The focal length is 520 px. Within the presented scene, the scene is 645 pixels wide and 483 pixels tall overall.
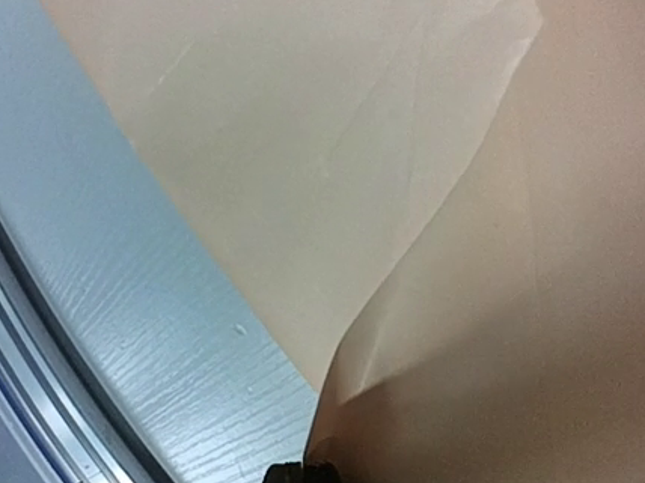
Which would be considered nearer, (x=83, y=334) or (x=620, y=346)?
(x=620, y=346)

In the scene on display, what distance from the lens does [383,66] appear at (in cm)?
12.2

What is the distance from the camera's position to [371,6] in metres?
0.118

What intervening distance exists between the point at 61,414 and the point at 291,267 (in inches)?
6.22

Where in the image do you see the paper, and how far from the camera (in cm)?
(281, 88), 13.7 cm

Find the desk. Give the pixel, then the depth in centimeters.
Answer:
(85, 268), 19.8 centimeters

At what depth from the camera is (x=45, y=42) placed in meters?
0.176

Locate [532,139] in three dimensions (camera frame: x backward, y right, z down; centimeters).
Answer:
(-10.9, 4.7, -2.3)

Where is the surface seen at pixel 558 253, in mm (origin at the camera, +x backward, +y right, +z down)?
(-110, 54, 3)

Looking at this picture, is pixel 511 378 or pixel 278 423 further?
pixel 278 423

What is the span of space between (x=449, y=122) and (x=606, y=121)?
3.7 cm

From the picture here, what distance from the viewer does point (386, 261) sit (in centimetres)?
13.6

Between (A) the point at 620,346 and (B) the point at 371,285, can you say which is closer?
(A) the point at 620,346

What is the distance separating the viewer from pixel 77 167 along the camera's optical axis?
18.4 cm

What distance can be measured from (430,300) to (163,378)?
116mm

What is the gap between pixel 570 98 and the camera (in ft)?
0.335

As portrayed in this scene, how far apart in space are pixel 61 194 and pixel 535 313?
17.9 cm

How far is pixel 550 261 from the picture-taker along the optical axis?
11.2 cm

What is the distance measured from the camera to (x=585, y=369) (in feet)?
0.369
